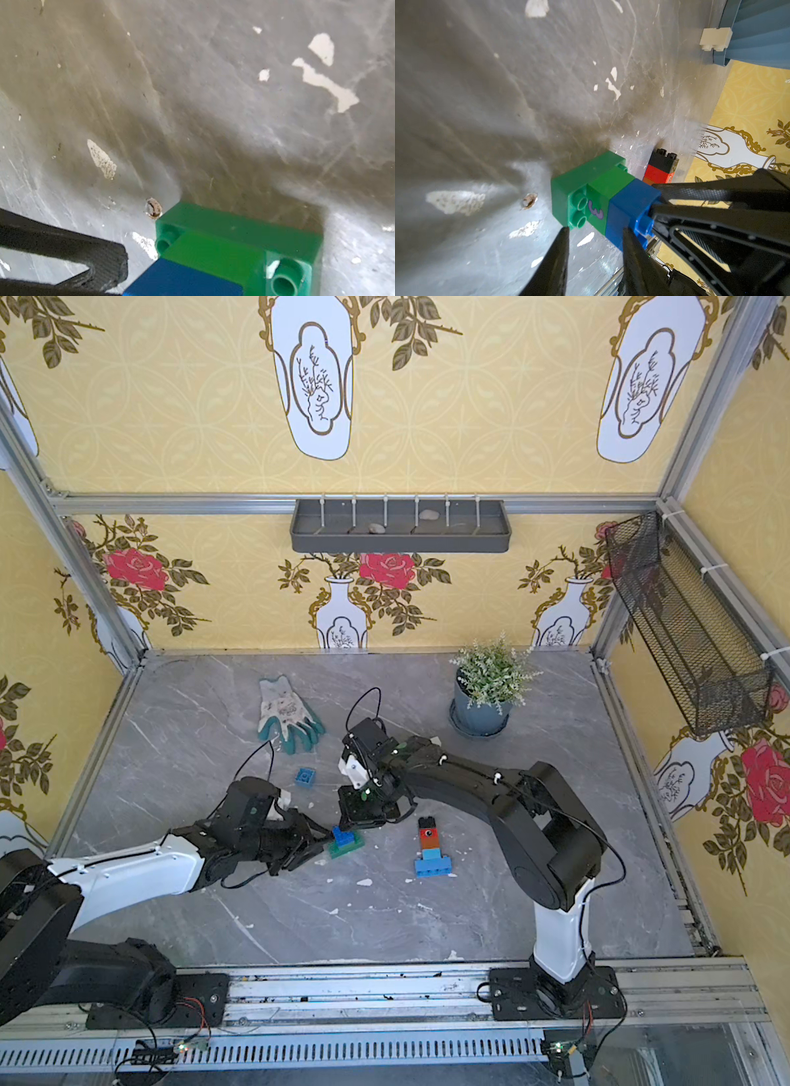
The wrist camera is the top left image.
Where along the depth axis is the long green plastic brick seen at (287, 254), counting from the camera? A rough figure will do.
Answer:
Approx. 12 centimetres
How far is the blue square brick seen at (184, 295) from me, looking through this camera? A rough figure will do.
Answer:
Approx. 10 centimetres
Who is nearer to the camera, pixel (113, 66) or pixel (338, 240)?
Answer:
Pixel (338, 240)
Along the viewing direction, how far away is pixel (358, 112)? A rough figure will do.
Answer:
Approx. 11 centimetres
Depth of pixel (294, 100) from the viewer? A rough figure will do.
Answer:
Approx. 12 centimetres
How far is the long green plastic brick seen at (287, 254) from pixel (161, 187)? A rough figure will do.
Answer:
Approx. 6 centimetres
